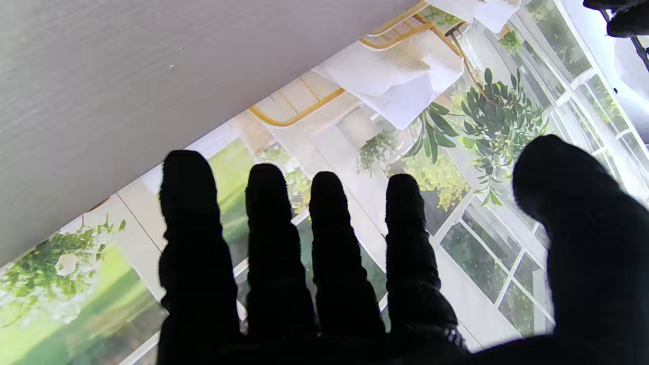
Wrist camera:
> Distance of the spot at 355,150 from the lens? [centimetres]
approx. 56 cm
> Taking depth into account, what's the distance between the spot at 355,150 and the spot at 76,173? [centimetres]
approx. 42 cm
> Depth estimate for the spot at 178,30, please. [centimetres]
approx. 22 cm
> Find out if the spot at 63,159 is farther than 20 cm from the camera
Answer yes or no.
yes
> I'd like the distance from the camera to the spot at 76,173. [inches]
approx. 11 in
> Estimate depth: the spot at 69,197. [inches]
approx. 13 in
